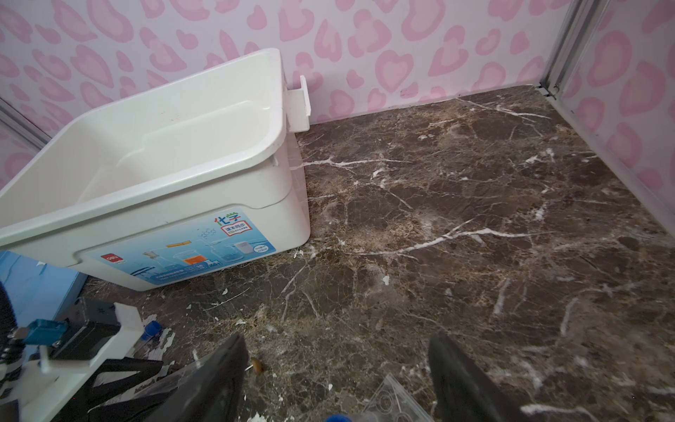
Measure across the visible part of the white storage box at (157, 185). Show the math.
Real size ~ 25.9 cm
Edge pixels: (132, 96), (185, 278)
Size in the image = sqrt((185 - 132)**2 + (278 - 96)**2) = 190 px
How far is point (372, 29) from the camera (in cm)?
42.0
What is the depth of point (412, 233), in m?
0.31
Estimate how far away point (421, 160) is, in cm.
38.3
